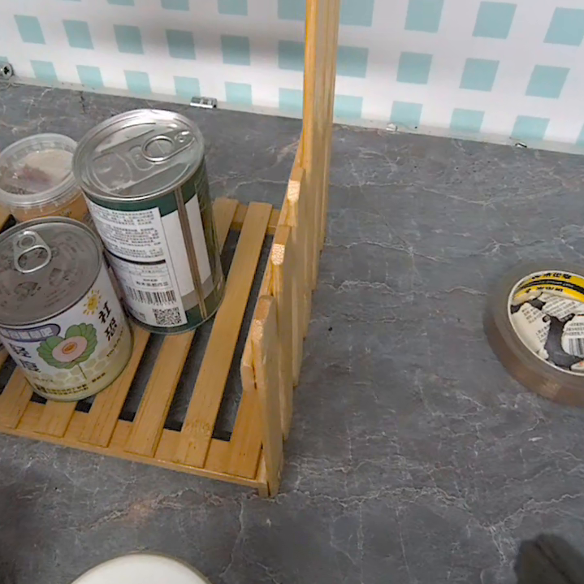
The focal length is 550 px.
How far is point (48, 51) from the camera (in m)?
0.63
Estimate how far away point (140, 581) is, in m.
0.22
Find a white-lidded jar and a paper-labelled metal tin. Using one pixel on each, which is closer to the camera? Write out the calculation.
White-lidded jar: pixel (33, 180), depth ≈ 39.9 cm
Paper-labelled metal tin: pixel (141, 174), depth ≈ 30.9 cm
Compare the depths: 30.9 < 39.9
Closer to the camera: paper-labelled metal tin
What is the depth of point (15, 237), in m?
0.34
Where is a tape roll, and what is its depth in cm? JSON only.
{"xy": [558, 309], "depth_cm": 39.4}
